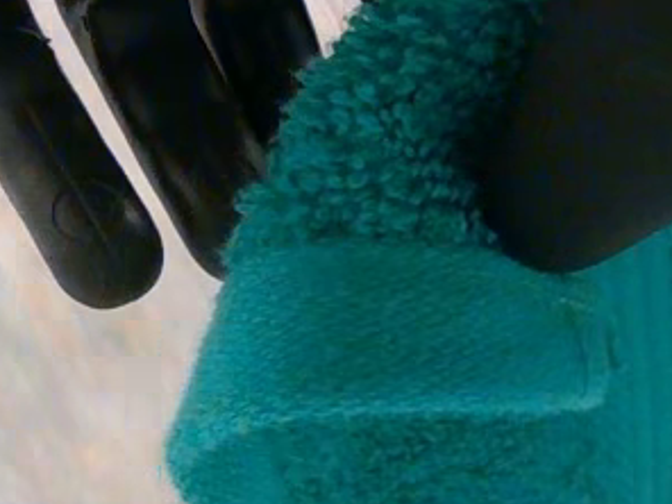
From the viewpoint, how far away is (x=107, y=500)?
618mm

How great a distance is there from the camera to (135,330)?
0.643 meters

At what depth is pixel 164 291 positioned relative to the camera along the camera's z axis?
2.137 feet

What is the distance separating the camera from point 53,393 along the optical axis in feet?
2.057

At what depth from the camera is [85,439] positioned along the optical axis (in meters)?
0.624

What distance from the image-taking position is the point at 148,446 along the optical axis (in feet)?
2.060
